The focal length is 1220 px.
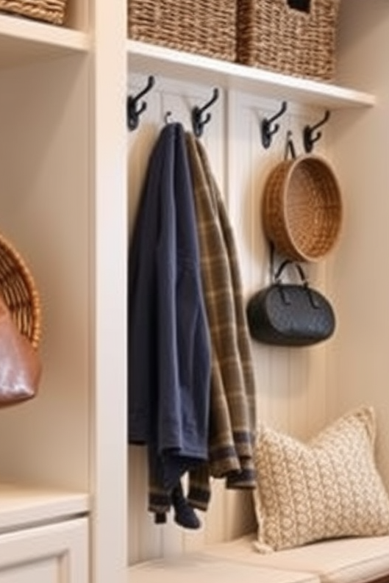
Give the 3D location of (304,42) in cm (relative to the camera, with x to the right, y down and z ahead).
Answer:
(31, -71, 351)

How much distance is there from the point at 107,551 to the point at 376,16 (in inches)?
81.8

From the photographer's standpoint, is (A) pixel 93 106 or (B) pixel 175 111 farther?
(B) pixel 175 111

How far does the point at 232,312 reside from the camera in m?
3.08

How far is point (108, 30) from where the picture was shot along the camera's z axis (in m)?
2.41

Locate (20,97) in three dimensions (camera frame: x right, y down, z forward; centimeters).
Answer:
(-36, -40, 252)

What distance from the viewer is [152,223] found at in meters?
3.00

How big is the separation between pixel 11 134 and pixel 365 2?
1643 mm

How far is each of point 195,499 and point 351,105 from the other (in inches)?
55.1

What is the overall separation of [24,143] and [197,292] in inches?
25.5

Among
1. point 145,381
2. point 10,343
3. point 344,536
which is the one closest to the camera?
point 10,343

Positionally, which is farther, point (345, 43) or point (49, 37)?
point (345, 43)

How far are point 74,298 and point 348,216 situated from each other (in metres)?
1.61

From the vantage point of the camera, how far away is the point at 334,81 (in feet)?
12.5

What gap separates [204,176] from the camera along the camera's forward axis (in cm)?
311

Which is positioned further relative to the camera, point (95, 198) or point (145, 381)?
point (145, 381)

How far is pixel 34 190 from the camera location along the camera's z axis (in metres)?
2.50

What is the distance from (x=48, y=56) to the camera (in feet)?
7.99

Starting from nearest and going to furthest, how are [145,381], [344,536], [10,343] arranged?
[10,343] → [145,381] → [344,536]

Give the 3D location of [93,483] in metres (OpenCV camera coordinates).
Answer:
(-0.20, 0.37, 2.36)

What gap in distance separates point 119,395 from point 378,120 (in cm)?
169

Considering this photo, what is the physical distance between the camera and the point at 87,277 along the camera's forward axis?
238cm

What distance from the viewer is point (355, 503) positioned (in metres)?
3.44
